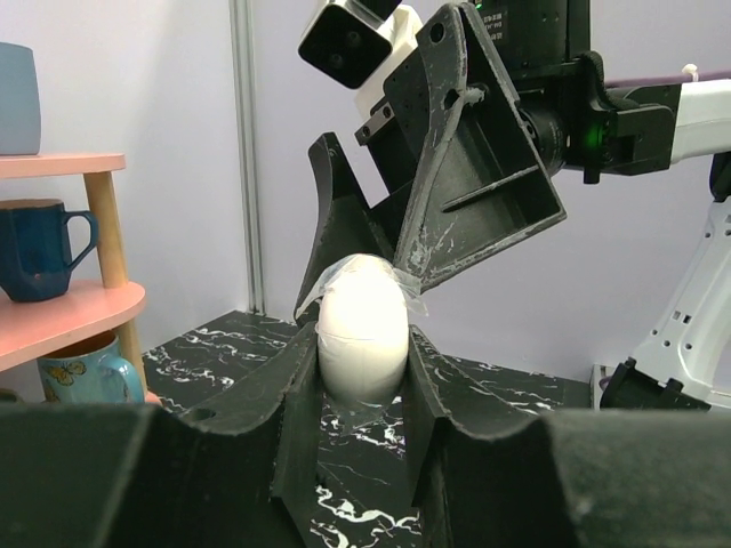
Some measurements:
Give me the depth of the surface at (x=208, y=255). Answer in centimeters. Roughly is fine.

93 cm.

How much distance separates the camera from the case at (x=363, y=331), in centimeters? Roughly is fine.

11 cm.

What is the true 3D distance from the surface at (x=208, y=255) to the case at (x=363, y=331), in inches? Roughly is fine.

35 in.

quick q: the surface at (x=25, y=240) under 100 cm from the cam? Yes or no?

Yes.

